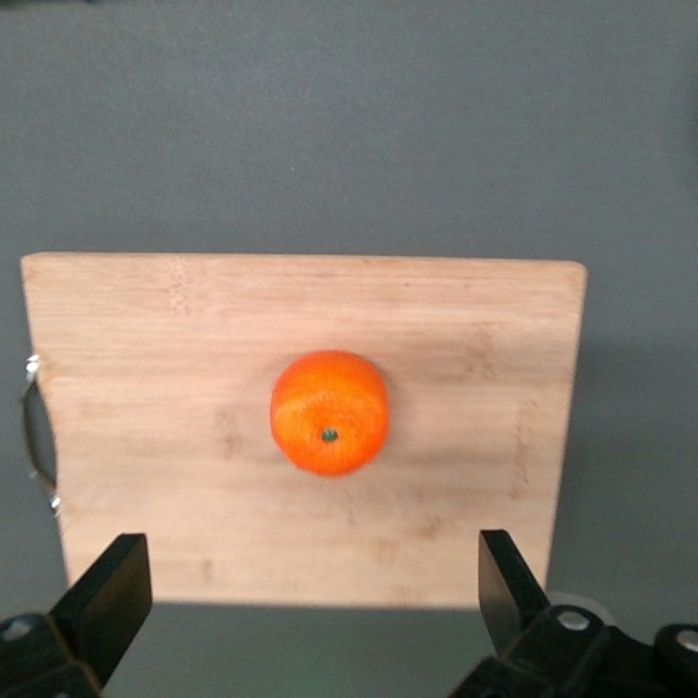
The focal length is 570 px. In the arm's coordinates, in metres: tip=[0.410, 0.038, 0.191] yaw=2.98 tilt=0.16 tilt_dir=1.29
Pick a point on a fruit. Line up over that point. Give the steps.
Fruit: at (329, 400)
Going straight down, the gripper lands at: (336, 411)
Offset right in the picture ≈ -0.004 m
Offset up in the picture ≈ 0.005 m
Picture right, in the arm's axes = (cos(yaw), sin(yaw)) = (cos(2.98), sin(2.98)) = (-0.987, 0.161)
Picture up, in the arm's axes = (-sin(yaw), cos(yaw)) = (-0.161, -0.987)
Move = offset right * picture right + offset up * picture up = -0.004 * (-0.987, 0.161) + 0.005 * (-0.161, -0.987) = (0.003, -0.006) m
Target = tip + move = (0.410, 0.038) + (0.003, -0.006) = (0.413, 0.032) m
Length of the move = sqrt(0.003^2 + (-0.006)^2) = 0.007 m
Lined up before moving (within 0.02 m)? 0.007 < 0.02, so yes
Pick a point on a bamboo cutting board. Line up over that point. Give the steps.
Bamboo cutting board: at (165, 349)
Going straight down, the gripper lands at: (336, 411)
Offset right in the picture ≈ -0.106 m
Offset up in the picture ≈ 0.022 m
Picture right, in the arm's axes = (cos(yaw), sin(yaw)) = (cos(2.98), sin(2.98)) = (-0.987, 0.161)
Picture up, in the arm's axes = (-sin(yaw), cos(yaw)) = (-0.161, -0.987)
Move = offset right * picture right + offset up * picture up = -0.106 * (-0.987, 0.161) + 0.022 * (-0.161, -0.987) = (0.101, -0.039) m
Target = tip + move = (0.410, 0.038) + (0.101, -0.039) = (0.511, -0.001) m
Length of the move = sqrt(0.101^2 + (-0.039)^2) = 0.108 m
Lined up before moving (within 0.02 m)? 0.108 >= 0.02, so no
